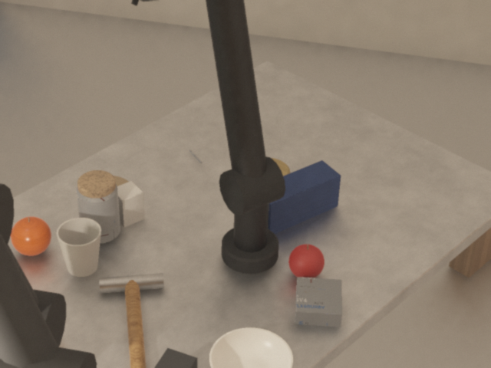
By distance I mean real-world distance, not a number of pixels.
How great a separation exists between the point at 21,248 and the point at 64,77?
2.22m

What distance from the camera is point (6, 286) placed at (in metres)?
1.20

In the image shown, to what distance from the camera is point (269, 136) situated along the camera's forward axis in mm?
2154

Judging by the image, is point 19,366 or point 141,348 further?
point 141,348

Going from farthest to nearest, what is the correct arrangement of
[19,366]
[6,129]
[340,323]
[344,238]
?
[6,129] > [344,238] > [340,323] > [19,366]

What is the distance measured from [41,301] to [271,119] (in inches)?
34.50

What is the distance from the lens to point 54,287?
1.78 metres

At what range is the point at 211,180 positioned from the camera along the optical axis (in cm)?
203.0

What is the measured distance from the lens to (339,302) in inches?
67.78

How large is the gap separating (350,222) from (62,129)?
194.8cm

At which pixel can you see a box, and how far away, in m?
(318, 302), 1.720 m

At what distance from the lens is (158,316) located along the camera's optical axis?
5.674ft

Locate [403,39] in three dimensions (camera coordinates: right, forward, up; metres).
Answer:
(0.635, 4.104, 0.580)

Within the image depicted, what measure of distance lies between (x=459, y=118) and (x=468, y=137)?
0.12 m

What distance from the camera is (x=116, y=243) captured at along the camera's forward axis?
187.5cm

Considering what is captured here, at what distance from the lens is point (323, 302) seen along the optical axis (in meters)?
1.72

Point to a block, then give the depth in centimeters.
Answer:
[130, 204], 188.8 centimeters

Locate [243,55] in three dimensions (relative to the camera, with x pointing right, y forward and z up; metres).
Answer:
(-0.003, 1.638, 0.206)

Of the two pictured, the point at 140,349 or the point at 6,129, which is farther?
the point at 6,129
